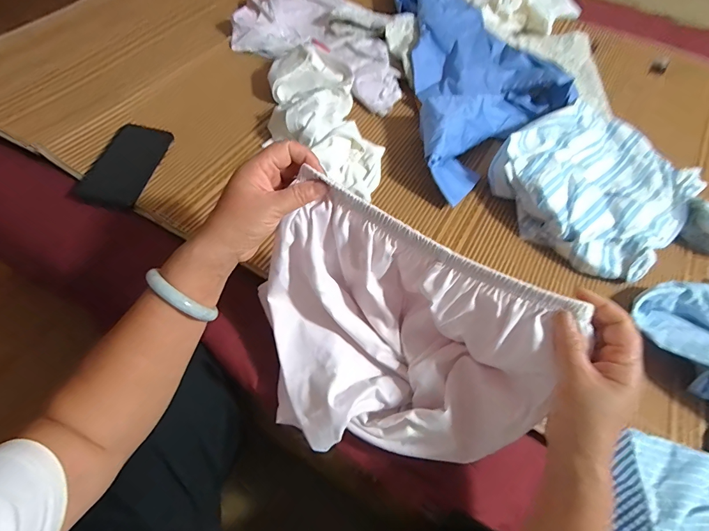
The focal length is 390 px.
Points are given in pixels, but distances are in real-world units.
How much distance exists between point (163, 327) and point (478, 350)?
0.988 ft

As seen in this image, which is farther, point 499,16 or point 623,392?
point 499,16

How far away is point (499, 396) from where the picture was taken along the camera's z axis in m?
0.397

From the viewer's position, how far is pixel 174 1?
82.4 centimetres

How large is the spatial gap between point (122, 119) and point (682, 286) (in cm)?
86.8

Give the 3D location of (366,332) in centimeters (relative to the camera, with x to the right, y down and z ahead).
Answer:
(1.4, 7.6, 44.1)

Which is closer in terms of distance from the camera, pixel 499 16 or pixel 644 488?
pixel 644 488

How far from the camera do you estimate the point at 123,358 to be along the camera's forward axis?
0.346 m

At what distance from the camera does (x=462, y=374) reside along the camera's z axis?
1.401 ft

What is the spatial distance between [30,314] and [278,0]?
0.928 meters

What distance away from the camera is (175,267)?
35.4cm

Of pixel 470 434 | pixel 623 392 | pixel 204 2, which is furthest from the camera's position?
pixel 204 2

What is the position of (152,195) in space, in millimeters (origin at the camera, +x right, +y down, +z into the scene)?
(-288, -100, 559)

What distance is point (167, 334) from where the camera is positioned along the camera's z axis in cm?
35.5

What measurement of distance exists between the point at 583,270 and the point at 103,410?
614 mm

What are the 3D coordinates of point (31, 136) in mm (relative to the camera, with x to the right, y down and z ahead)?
(-494, -198, 601)

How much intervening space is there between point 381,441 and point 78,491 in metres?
0.275

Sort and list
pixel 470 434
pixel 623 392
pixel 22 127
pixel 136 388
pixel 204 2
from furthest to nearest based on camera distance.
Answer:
pixel 204 2
pixel 22 127
pixel 470 434
pixel 136 388
pixel 623 392

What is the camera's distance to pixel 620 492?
419 mm

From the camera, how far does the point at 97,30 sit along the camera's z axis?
733mm

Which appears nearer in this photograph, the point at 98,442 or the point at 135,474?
the point at 98,442

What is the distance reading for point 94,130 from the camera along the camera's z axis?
0.618 meters

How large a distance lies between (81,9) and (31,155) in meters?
0.390
